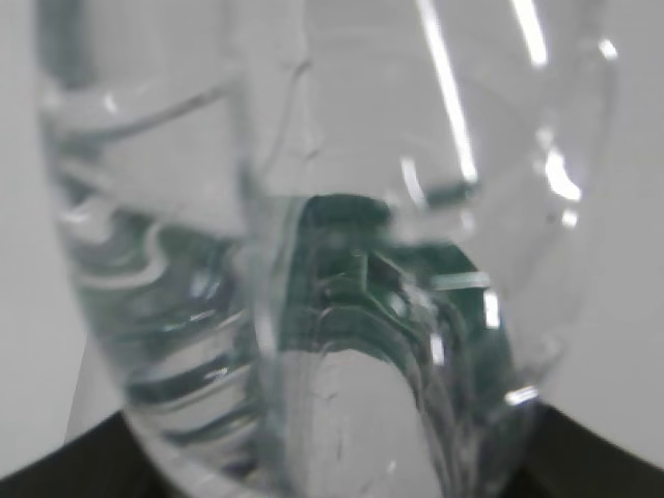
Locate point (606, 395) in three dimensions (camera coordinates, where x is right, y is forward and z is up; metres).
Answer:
(0.168, 0.317, -0.102)

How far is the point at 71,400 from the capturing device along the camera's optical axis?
1.524 feet

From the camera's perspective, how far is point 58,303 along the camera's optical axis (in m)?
0.458

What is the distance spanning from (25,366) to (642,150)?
47.9cm

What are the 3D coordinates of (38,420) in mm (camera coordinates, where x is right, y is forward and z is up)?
(-244, 423, -157)

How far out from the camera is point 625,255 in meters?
0.325

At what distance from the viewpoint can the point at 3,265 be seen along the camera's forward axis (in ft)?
1.273

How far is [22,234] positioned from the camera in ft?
1.357

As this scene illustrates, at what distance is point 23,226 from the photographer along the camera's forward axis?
0.416 meters

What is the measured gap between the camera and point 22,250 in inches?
16.25

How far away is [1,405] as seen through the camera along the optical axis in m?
0.379

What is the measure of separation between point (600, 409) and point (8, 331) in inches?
16.50

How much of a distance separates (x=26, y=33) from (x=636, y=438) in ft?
1.737

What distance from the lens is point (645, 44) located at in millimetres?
339

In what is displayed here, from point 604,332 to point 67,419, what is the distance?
43.9 centimetres

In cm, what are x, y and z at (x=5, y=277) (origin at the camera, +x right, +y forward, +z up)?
(-25.0, 39.0, -3.6)
